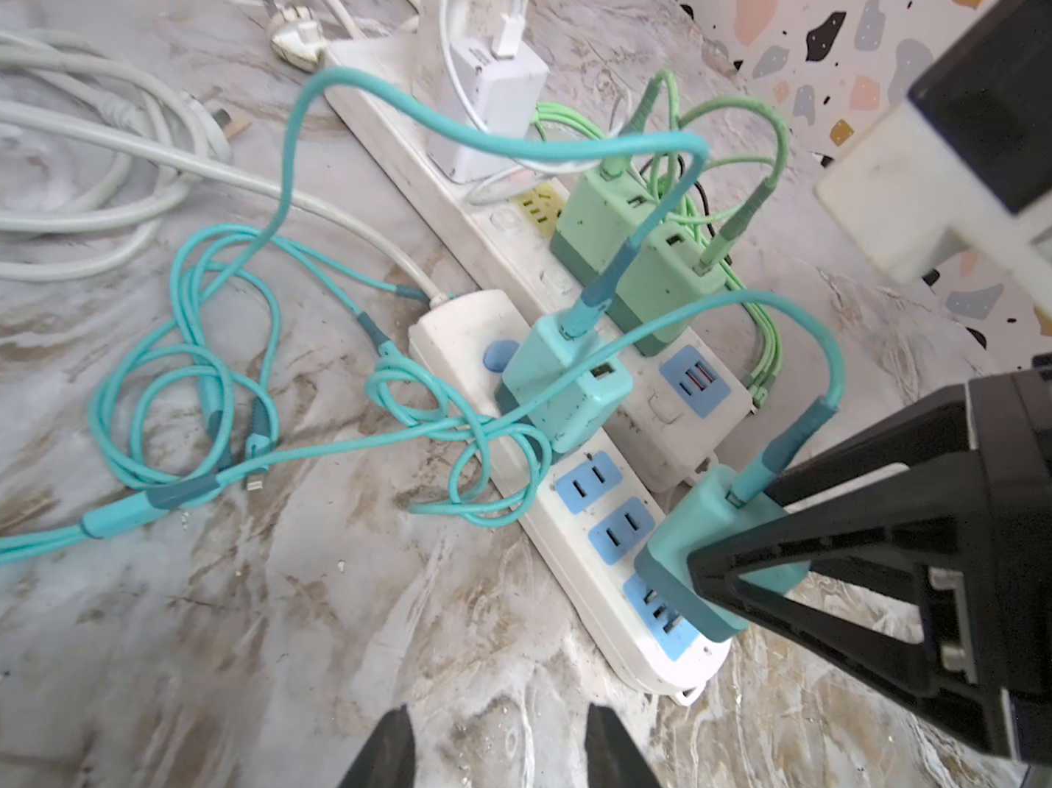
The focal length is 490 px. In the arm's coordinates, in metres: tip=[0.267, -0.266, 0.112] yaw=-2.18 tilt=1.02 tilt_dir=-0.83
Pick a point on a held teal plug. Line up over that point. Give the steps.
Held teal plug: at (684, 528)
Where the gripper would land: (410, 742)
Gap right in the picture ≈ 0.074 m
Gap up in the picture ≈ 0.059 m
Picture right, in the arm's axes = (cos(yaw), sin(yaw)) = (cos(-2.18), sin(-2.18)) = (-0.572, -0.820)
Picture up, in the arm's axes = (-sin(yaw), cos(yaw)) = (0.820, -0.572)
Move = gap right * picture right + gap up * picture up = 0.074 * (-0.572, -0.820) + 0.059 * (0.820, -0.572) = (0.006, -0.094) m
Goal = tip + move = (0.267, -0.266) + (0.006, -0.094) = (0.273, -0.360) m
Length of the move = sqrt(0.006^2 + (-0.094)^2) = 0.094 m
Lined up already (within 0.02 m)? 0.094 >= 0.02, so no
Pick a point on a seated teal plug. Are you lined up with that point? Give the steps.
Seated teal plug: at (574, 417)
Where the gripper would land: (410, 742)
Gap right in the picture ≈ 0.041 m
Gap up in the picture ≈ 0.100 m
Picture right, in the arm's axes = (cos(yaw), sin(yaw)) = (cos(-2.18), sin(-2.18)) = (-0.572, -0.820)
Picture up, in the arm's axes = (-sin(yaw), cos(yaw)) = (0.820, -0.572)
Move = gap right * picture right + gap up * picture up = 0.041 * (-0.572, -0.820) + 0.100 * (0.820, -0.572) = (0.059, -0.091) m
Goal = tip + move = (0.267, -0.266) + (0.059, -0.091) = (0.326, -0.357) m
Length of the move = sqrt(0.059^2 + (-0.091)^2) = 0.108 m
Lined up (within 0.02 m)? 0.108 >= 0.02, so no
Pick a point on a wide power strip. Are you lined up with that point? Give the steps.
Wide power strip: at (662, 423)
Where the gripper would land: (410, 742)
Gap right in the picture ≈ 0.106 m
Gap up in the picture ≈ 0.129 m
Picture right, in the arm's axes = (cos(yaw), sin(yaw)) = (cos(-2.18), sin(-2.18)) = (-0.572, -0.820)
Picture up, in the arm's axes = (-sin(yaw), cos(yaw)) = (0.820, -0.572)
Move = gap right * picture right + gap up * picture up = 0.106 * (-0.572, -0.820) + 0.129 * (0.820, -0.572) = (0.045, -0.161) m
Goal = tip + move = (0.267, -0.266) + (0.045, -0.161) = (0.312, -0.427) m
Length of the move = sqrt(0.045^2 + (-0.161)^2) = 0.167 m
Lined up (within 0.02 m)? 0.167 >= 0.02, so no
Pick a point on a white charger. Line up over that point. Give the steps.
White charger: at (498, 95)
Where the gripper would land: (410, 742)
Gap right in the picture ≈ 0.004 m
Gap up in the picture ≈ 0.249 m
Picture right, in the arm's axes = (cos(yaw), sin(yaw)) = (cos(-2.18), sin(-2.18)) = (-0.572, -0.820)
Picture up, in the arm's axes = (-sin(yaw), cos(yaw)) = (0.820, -0.572)
Move = gap right * picture right + gap up * picture up = 0.004 * (-0.572, -0.820) + 0.249 * (0.820, -0.572) = (0.202, -0.146) m
Goal = tip + move = (0.267, -0.266) + (0.202, -0.146) = (0.469, -0.412) m
Length of the move = sqrt(0.202^2 + (-0.146)^2) = 0.249 m
Lined up already (within 0.02 m)? 0.249 >= 0.02, so no
